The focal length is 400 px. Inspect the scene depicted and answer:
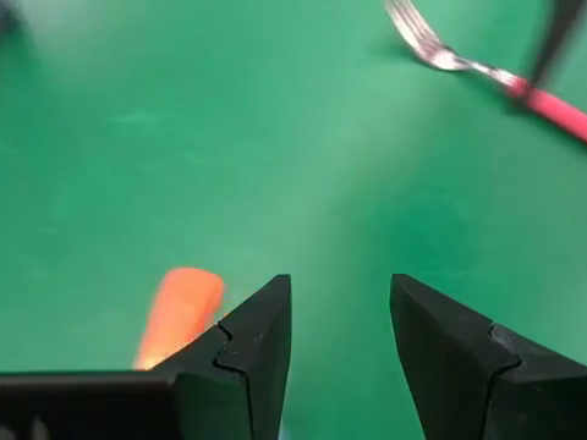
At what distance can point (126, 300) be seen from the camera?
160mm

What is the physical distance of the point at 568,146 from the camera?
0.755 ft

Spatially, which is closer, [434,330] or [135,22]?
[434,330]

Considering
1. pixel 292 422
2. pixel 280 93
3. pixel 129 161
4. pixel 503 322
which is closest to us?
pixel 292 422

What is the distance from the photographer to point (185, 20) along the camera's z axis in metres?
0.25

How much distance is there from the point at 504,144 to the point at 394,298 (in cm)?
16.8

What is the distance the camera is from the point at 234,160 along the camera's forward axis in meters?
0.20

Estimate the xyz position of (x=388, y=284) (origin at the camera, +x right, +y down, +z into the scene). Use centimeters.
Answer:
(4.2, 2.8, 17.4)

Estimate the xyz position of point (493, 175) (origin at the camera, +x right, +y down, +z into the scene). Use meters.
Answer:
(0.109, -0.024, 0.213)

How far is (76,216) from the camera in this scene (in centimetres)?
17.6

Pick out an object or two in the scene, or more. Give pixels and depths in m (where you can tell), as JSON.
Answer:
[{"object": "pink-red fork", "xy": [522, 88]}, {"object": "orange handle", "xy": [177, 311], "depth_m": 0.154}]

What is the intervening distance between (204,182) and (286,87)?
8.1 cm

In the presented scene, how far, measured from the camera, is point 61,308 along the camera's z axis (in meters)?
0.16

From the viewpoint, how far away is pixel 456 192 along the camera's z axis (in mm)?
204

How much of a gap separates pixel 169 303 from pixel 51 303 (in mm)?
46

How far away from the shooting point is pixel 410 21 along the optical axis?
0.26m

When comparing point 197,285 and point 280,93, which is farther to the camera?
point 280,93

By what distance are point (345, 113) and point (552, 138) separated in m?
0.13
